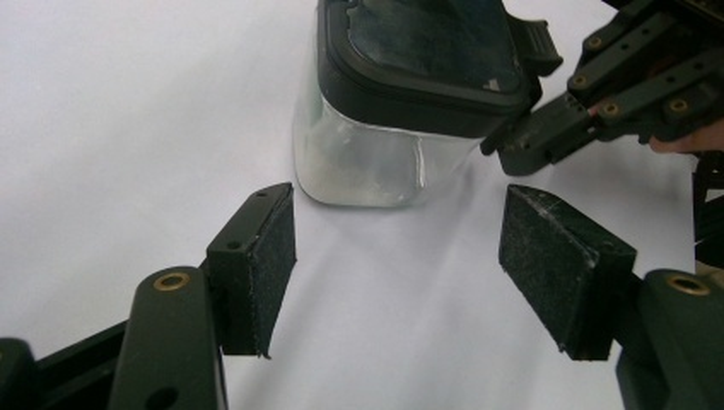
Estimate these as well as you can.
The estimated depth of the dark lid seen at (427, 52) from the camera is 12.3 cm.
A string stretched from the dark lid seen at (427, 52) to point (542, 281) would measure 8.1 cm.
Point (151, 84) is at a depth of 18.8 cm.
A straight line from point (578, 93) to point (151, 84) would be 20.7 cm long.
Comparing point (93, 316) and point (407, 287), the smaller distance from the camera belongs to point (93, 316).
